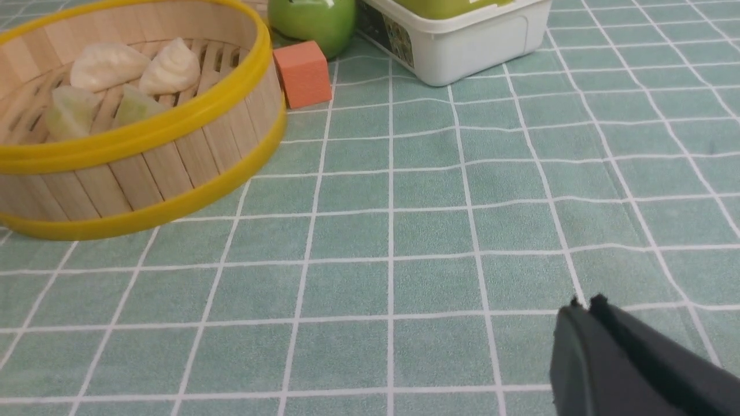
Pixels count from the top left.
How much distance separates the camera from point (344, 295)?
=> 27.7 centimeters.
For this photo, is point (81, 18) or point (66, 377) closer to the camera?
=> Point (66, 377).
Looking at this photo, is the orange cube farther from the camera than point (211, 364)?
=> Yep.
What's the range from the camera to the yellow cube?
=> No yellow cube in this image.
